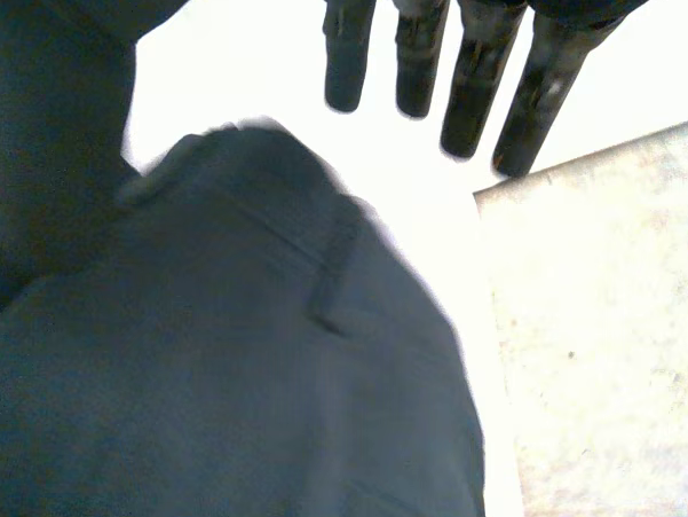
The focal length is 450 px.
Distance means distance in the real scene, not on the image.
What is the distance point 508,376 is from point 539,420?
75mm

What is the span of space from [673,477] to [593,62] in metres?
0.58

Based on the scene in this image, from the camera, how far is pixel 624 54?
67.7 centimetres

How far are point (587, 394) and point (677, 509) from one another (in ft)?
0.48

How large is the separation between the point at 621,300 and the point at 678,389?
136 mm

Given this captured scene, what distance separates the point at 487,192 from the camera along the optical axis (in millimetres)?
887

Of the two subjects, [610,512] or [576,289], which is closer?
[610,512]

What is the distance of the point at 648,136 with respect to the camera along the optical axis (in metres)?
0.77

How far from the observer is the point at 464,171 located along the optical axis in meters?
0.85

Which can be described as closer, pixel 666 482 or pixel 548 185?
pixel 666 482

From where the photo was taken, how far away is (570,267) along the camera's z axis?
71.6cm

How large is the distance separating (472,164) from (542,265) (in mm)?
228

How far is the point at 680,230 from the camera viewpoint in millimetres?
657

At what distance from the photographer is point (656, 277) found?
63.9 centimetres

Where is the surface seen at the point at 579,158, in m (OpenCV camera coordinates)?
(0.427, -0.180, 0.819)

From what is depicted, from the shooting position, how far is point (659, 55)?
2.211 ft

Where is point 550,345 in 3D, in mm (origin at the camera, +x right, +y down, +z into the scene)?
(303, 128, 668)

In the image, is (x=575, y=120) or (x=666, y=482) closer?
(x=666, y=482)

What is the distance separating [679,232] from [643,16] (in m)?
0.31

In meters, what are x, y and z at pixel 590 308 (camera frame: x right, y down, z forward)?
(0.361, 0.074, 0.666)

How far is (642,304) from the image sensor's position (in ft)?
2.07
